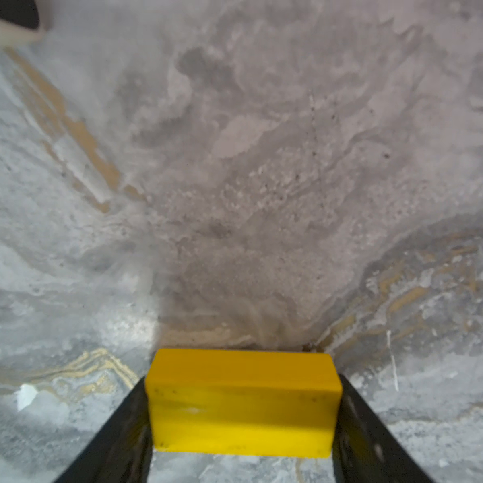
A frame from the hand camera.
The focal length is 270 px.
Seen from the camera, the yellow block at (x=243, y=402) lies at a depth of 79 millimetres.
